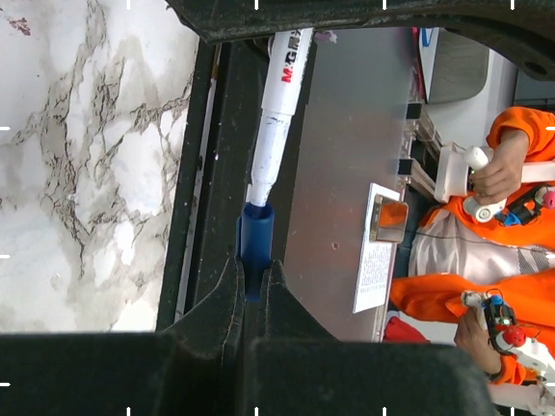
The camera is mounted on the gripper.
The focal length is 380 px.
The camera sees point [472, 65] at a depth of 2079 millimeters.
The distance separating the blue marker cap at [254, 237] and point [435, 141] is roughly 885 millimeters.
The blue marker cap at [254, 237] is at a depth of 127 millimeters.
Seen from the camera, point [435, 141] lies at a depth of 905 millimeters.
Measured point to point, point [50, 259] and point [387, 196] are 580 millimeters apart.
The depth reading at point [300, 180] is 406 millimeters.
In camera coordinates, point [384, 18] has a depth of 96 millimeters.
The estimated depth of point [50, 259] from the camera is 193 millimeters.
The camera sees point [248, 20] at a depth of 93 millimeters.
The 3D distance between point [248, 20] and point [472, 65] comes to 2374 millimeters.
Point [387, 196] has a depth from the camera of 677 millimeters.
